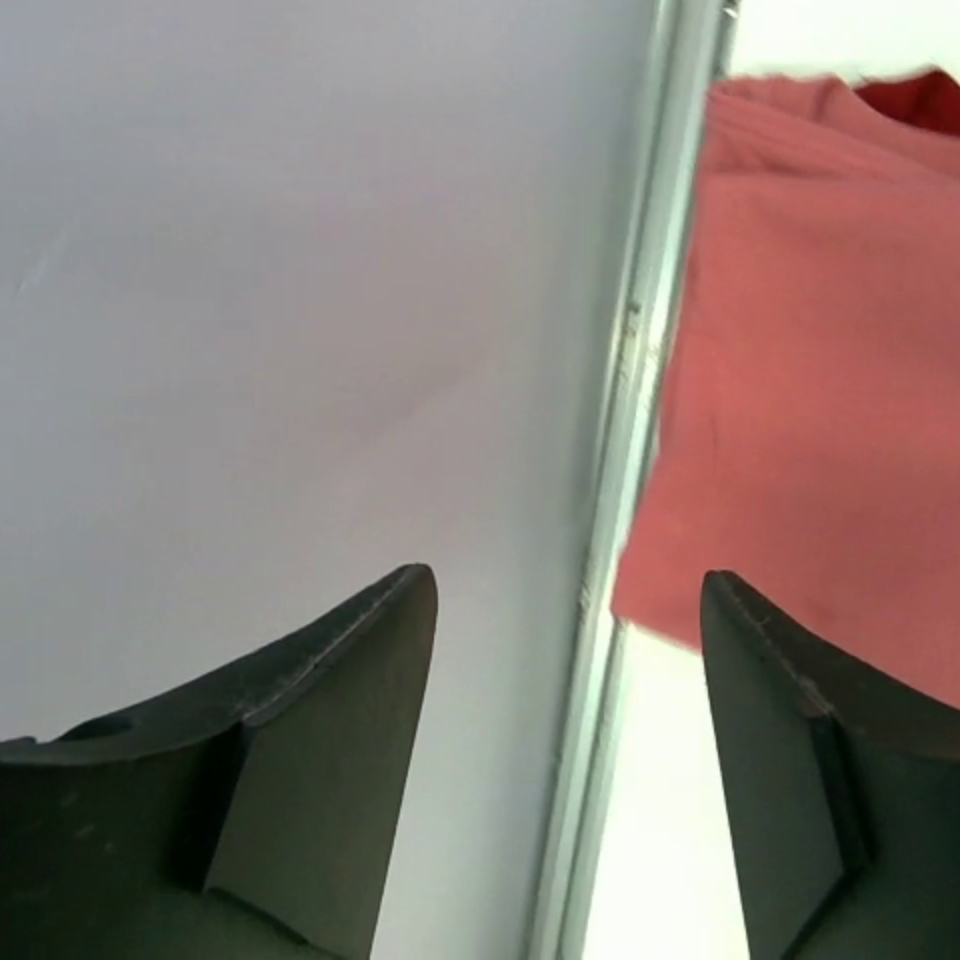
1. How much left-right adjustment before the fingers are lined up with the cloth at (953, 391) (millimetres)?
128 mm to the right
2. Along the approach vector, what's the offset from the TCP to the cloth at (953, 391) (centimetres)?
11.5 cm
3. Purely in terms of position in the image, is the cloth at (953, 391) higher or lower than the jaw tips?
higher
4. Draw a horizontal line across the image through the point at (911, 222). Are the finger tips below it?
yes
